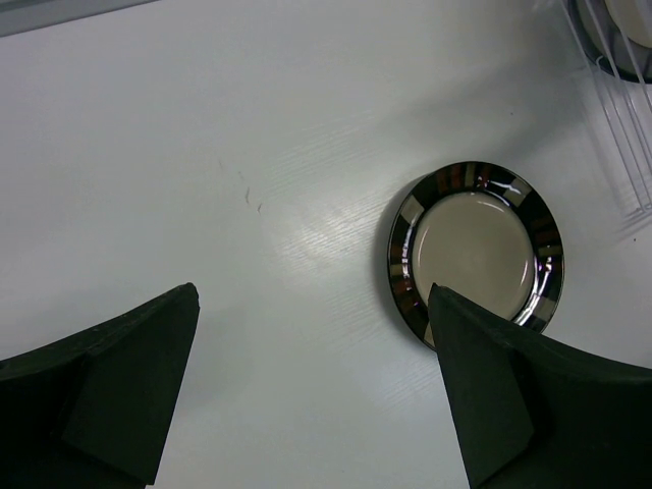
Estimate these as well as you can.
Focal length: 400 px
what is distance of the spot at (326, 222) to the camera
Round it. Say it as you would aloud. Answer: Forty-two centimetres.
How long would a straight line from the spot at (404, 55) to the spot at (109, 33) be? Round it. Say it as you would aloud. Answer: Thirty-one centimetres.
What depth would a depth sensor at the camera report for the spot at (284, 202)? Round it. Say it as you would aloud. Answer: Forty-one centimetres.
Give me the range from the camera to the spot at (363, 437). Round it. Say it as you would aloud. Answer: Forty-two centimetres.
